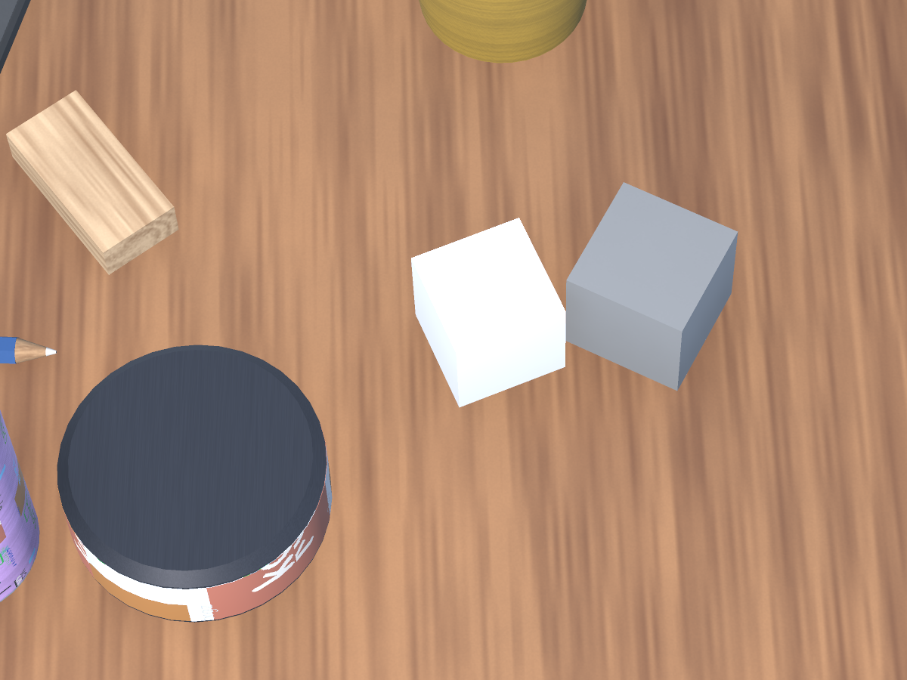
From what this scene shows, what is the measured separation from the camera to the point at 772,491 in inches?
39.19

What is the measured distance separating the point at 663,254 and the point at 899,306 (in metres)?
0.090

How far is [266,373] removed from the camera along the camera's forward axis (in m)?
0.981

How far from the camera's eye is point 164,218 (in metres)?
1.036

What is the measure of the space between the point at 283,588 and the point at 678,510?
0.129m

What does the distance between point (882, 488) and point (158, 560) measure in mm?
234

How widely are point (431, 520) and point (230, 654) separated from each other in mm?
78

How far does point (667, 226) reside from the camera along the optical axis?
99.6 centimetres

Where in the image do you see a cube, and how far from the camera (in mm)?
[489, 312], 986 mm

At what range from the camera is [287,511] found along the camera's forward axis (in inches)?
37.72

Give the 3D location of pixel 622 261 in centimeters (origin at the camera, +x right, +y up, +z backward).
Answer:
(5.4, 2.5, -99.0)

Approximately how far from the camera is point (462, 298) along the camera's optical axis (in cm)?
98.9

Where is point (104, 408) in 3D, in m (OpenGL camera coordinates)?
(-0.110, -0.022, -0.977)

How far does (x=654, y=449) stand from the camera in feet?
3.293

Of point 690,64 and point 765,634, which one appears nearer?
point 765,634

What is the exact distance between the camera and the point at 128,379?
982 mm

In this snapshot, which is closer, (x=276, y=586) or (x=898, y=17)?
(x=276, y=586)
